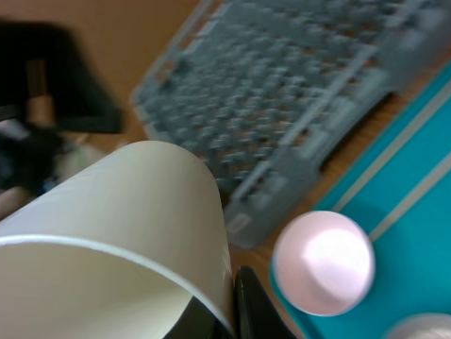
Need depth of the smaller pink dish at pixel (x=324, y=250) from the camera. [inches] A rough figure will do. 15 inches
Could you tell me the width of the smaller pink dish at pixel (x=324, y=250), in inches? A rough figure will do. 5 inches
